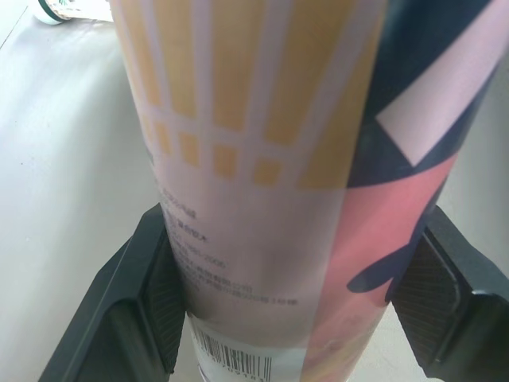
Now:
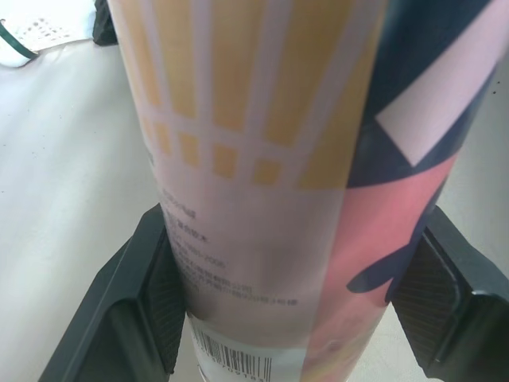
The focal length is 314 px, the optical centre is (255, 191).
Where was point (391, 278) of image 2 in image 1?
on the gripper
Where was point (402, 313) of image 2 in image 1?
on the gripper
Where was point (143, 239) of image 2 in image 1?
on the gripper
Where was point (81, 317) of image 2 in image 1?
on the gripper
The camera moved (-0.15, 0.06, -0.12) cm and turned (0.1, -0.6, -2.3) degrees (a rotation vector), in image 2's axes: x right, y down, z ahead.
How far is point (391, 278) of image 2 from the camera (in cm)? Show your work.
Same point in image 1: it moves with the camera, so can't triangulate
Depth ≈ 6.2 cm
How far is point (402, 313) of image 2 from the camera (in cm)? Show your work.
Same point in image 1: it moves with the camera, so can't triangulate
Depth ≈ 7.3 cm
